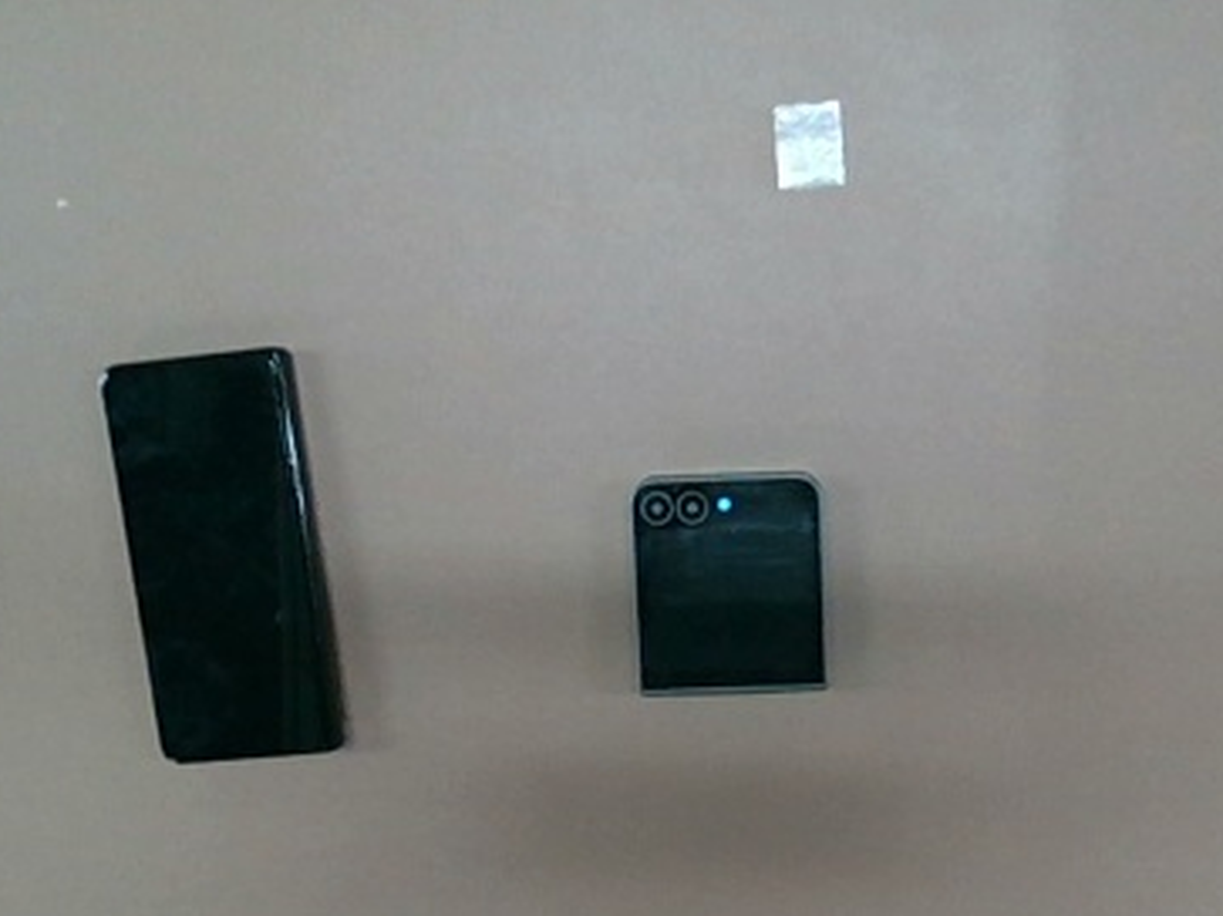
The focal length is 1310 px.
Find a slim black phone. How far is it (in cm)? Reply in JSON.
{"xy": [207, 429], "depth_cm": 49.3}
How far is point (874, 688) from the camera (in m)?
0.51
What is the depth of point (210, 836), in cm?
52.9
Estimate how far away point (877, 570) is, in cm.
50.1
